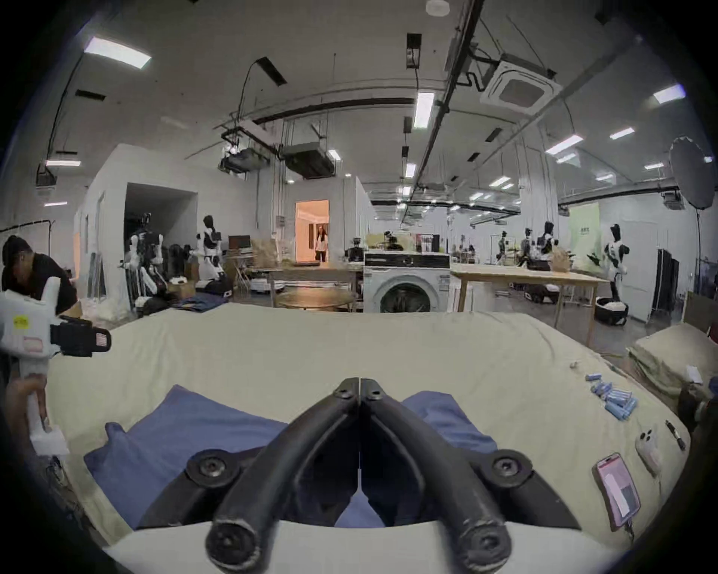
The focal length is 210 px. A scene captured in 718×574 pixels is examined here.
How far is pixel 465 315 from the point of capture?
0.907 m

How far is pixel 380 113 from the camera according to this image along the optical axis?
508.3cm

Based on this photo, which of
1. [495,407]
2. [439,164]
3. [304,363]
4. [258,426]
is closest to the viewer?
[258,426]

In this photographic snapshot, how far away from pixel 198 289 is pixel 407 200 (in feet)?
24.316

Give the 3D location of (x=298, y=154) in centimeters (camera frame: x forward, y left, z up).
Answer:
(458.0, 152.7, 336.1)

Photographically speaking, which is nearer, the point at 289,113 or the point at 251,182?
the point at 289,113

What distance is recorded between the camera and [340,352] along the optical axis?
1.999ft

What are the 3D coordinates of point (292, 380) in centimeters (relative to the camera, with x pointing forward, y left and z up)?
(45.6, 15.5, -22.0)

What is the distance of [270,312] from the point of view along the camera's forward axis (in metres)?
0.982

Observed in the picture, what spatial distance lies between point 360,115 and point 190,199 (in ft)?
17.584

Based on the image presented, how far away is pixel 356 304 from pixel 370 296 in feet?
1.070

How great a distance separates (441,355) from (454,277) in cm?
96.2

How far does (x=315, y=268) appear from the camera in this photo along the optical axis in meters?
1.587

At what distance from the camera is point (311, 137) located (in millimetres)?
6239

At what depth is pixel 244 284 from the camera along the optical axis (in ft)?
13.844

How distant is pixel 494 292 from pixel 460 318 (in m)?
3.975

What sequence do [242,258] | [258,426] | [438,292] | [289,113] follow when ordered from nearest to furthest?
[258,426] < [438,292] < [289,113] < [242,258]

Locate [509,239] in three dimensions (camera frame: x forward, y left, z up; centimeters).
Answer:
(530.3, -456.3, 144.9)

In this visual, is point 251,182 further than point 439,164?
No

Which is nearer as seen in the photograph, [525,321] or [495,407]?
[495,407]

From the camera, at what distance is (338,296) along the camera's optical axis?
1.924m

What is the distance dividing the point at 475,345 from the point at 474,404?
30.4 centimetres

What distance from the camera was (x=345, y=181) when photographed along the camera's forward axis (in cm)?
601.0
